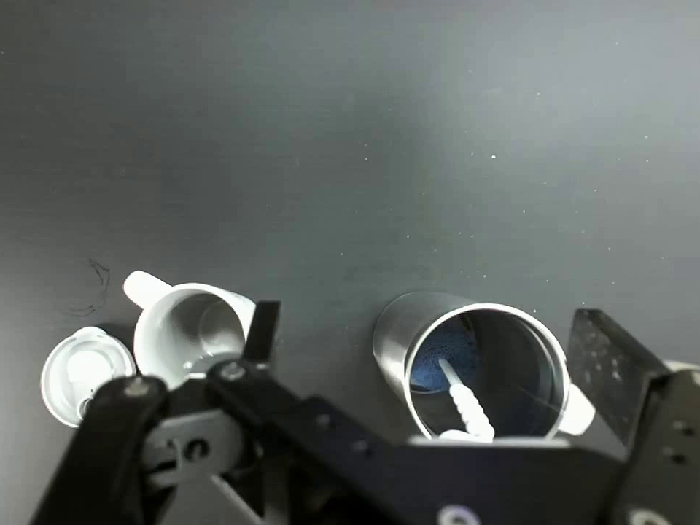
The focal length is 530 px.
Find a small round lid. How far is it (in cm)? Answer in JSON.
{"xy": [89, 359], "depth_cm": 50.7}
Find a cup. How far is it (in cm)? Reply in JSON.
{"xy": [193, 325], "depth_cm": 49.8}
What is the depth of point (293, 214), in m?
0.52
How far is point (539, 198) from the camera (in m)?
0.51
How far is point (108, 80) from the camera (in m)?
0.53
